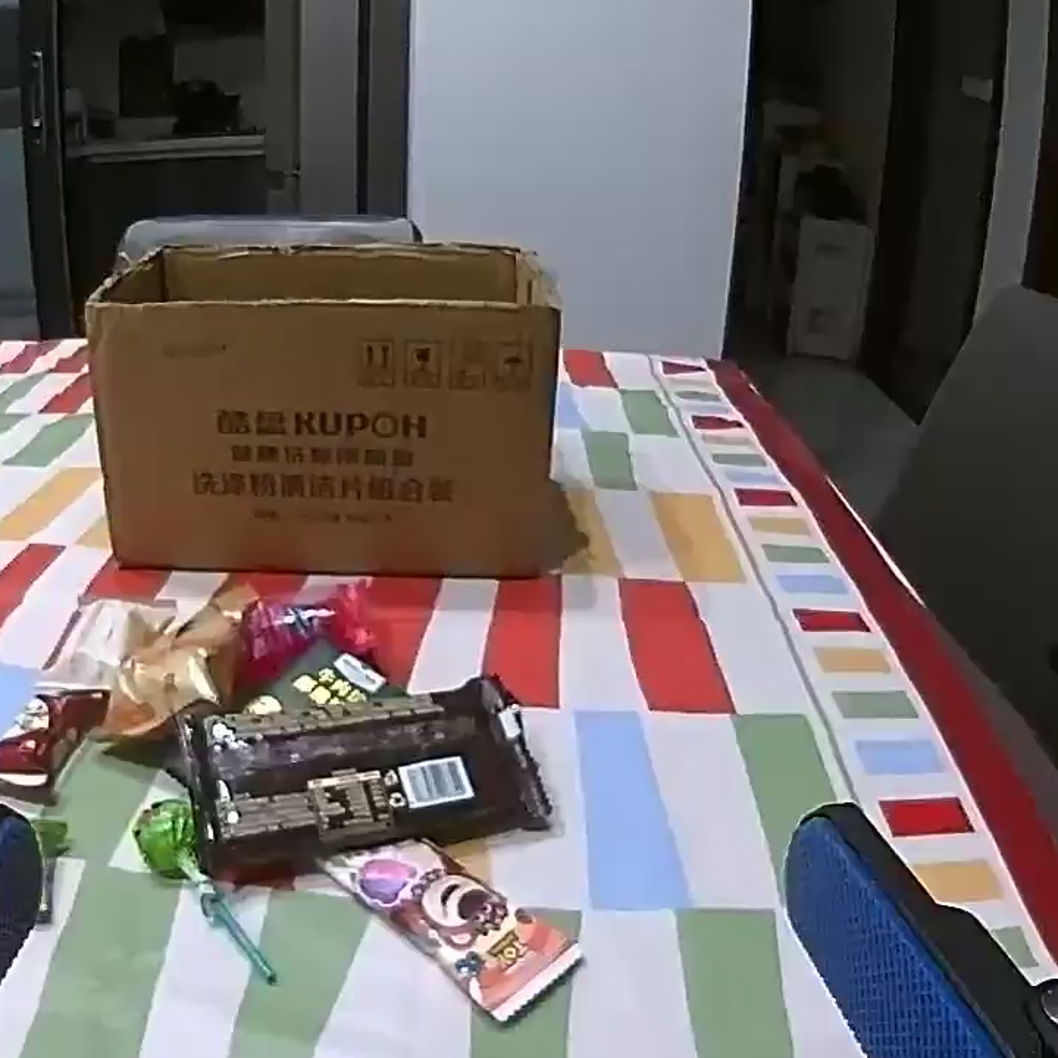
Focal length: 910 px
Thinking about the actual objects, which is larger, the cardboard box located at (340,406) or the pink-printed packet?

the cardboard box

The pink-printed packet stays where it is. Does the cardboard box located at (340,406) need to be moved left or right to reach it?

right

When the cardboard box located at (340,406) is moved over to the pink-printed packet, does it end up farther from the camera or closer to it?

closer

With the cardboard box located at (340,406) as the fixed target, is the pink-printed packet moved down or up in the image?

up

